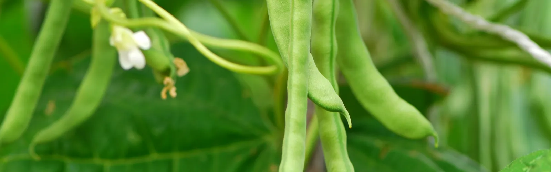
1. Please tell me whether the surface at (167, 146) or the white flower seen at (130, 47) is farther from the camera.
I'd go with the surface at (167, 146).
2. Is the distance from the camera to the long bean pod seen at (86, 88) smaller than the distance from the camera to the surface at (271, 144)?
Yes
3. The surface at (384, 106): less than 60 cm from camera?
Yes
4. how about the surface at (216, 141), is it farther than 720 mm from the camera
No
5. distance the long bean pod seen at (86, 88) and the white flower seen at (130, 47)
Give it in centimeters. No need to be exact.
About 5 cm, straight-line.
